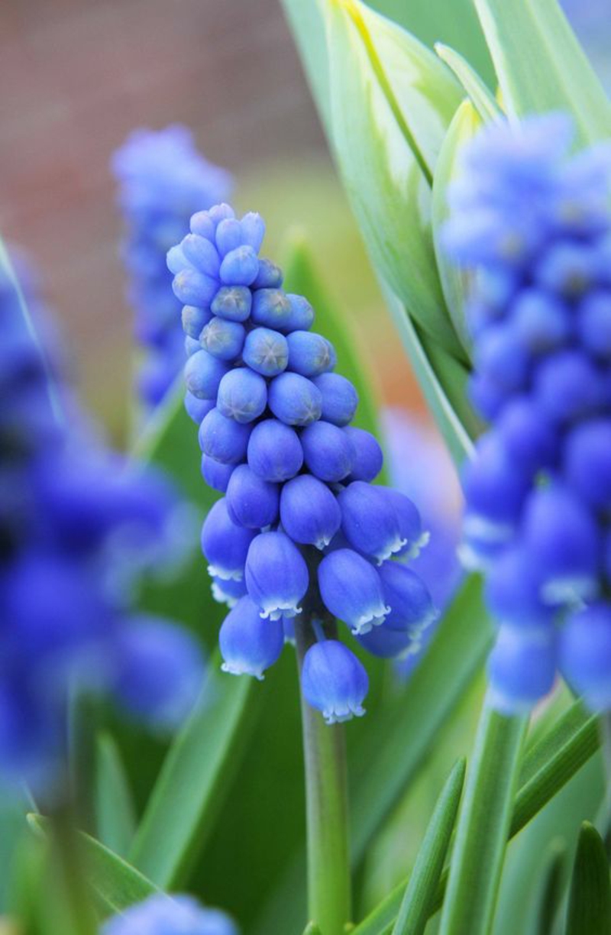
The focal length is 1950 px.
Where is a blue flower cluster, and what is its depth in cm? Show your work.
Location: (288, 474)
Endpoints: (213, 208), (359, 713)
Span in pixels = √((359 - 213)² + (713 - 208)²) = 526 px
Physical span ≈ 4.5 cm
Distance from the camera = focal length × physical span / span in pixels = 1950 × 4.5 / 526 = 16.7 cm
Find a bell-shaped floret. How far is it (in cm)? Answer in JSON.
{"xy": [561, 544], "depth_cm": 13.0}
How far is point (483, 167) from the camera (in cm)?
13.2
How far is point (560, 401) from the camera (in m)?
0.130
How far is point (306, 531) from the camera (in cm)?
16.4
